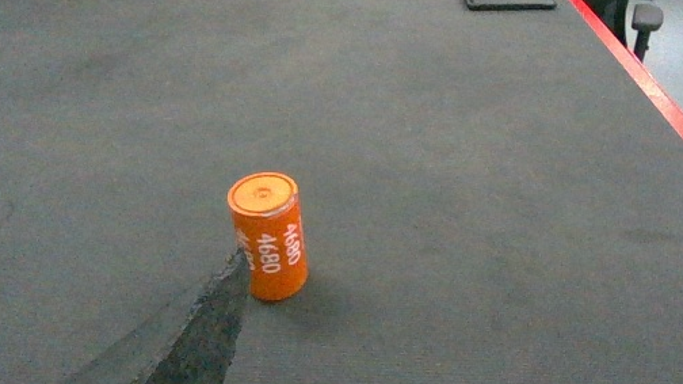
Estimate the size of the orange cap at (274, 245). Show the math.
Real size ≈ 9.1 cm
Edge pixels: (257, 174), (288, 298)
Apparent size = √((288 - 257)² + (298 - 174)²) = 128 px
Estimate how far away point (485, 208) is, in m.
0.485
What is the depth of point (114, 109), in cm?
64.0
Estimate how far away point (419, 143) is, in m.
0.586
